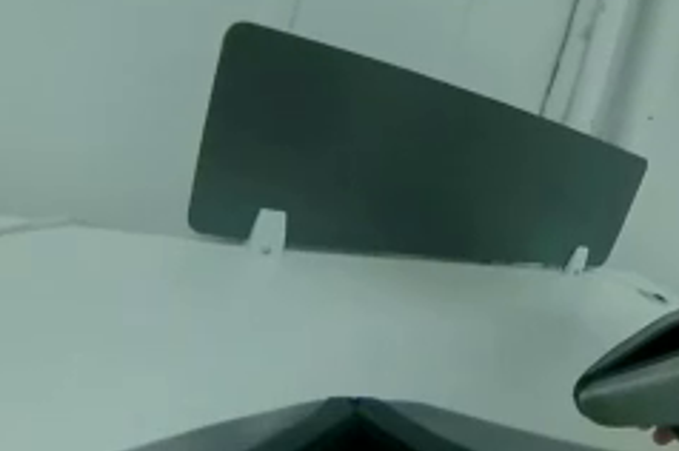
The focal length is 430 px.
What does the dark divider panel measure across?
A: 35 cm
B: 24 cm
B
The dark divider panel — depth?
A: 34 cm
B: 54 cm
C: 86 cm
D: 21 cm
B
